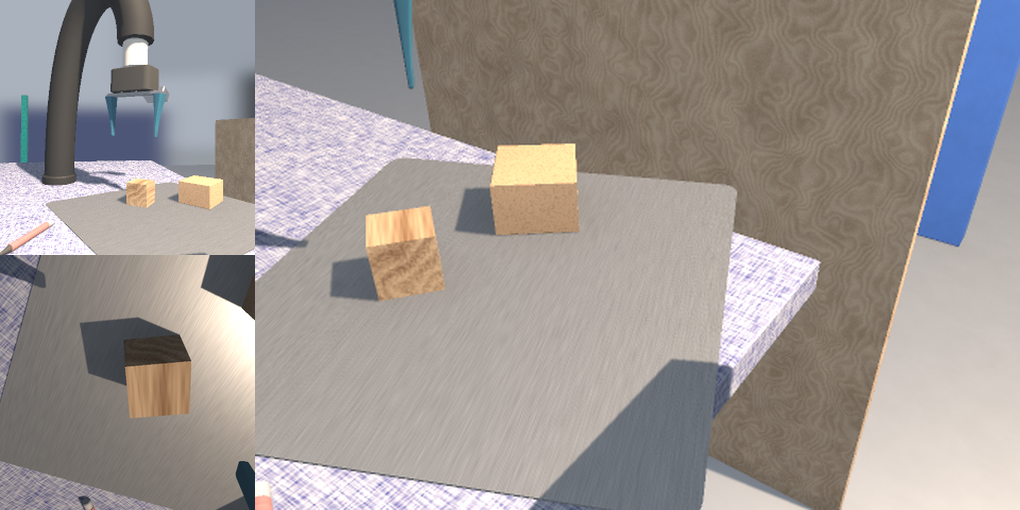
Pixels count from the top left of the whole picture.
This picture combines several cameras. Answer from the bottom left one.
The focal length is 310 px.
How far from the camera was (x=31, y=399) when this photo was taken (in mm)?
260

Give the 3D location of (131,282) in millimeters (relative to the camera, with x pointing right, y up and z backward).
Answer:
(3, 68, -212)

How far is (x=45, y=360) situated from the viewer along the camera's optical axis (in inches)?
9.50

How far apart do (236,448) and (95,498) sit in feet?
0.51

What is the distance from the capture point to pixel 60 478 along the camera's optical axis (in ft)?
1.03

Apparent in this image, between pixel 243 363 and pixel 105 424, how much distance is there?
0.416 ft

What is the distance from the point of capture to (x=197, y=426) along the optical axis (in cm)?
28.2

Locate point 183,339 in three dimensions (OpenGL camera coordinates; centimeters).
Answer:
(4.2, 3.2, -23.6)

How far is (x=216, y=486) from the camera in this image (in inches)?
12.85

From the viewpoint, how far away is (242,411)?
10.81 inches

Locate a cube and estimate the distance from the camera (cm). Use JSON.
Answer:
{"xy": [157, 376], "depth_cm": 20.3}

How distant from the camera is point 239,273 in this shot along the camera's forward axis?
0.21 meters

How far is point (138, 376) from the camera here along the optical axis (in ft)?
0.67
